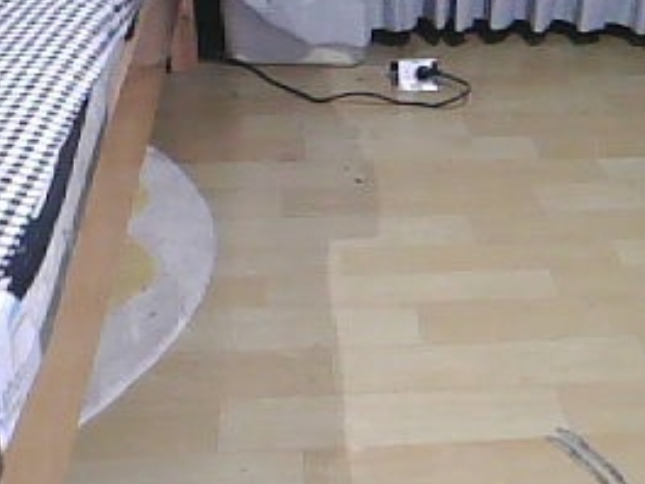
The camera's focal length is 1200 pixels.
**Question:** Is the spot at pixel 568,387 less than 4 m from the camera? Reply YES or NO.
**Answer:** YES

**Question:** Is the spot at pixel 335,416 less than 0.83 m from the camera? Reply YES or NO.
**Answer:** NO

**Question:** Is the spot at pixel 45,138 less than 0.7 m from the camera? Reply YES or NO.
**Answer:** NO

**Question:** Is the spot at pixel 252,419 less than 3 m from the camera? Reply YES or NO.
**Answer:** YES

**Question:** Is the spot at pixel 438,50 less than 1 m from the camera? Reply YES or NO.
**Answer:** NO

